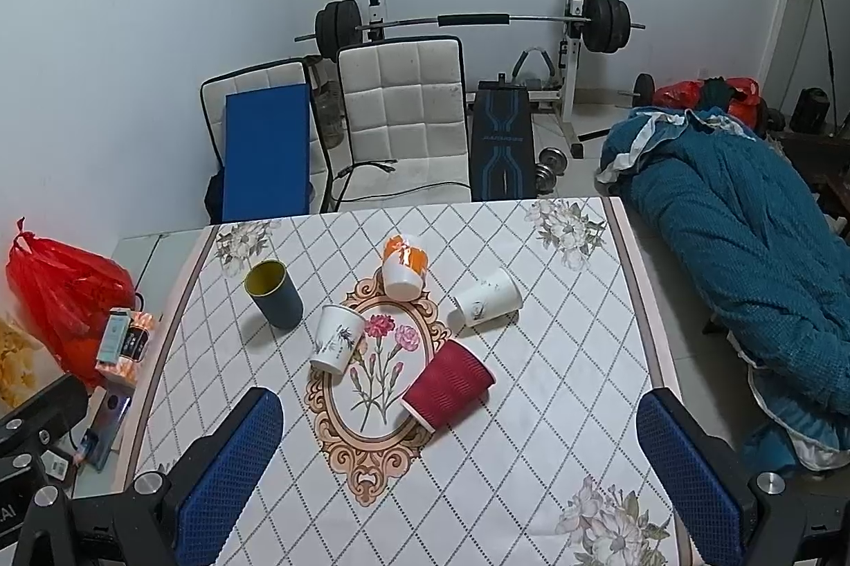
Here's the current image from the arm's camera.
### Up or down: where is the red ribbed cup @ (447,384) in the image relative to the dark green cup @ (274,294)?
down

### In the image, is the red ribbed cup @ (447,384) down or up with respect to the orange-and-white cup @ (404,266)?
down

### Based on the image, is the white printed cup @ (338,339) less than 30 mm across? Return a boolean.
False

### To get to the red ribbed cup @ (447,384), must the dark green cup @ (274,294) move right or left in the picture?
right

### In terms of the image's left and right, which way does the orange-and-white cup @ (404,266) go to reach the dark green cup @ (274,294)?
left

